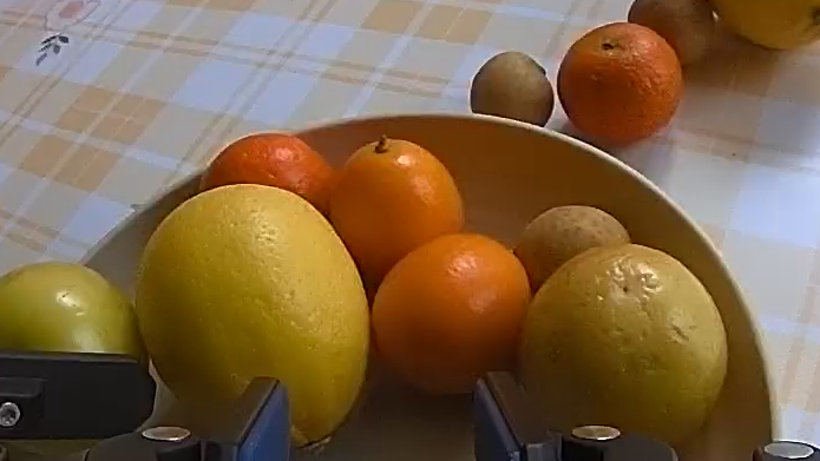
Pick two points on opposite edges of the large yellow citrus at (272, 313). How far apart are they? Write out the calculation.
Real size ≈ 5.7 cm
Opposite edges: (136, 282), (369, 335)
Apparent size = √((369 − 136)² + (335 − 282)²) = 239 px
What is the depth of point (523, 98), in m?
0.263
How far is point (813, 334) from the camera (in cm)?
20.5
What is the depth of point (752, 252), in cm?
22.7
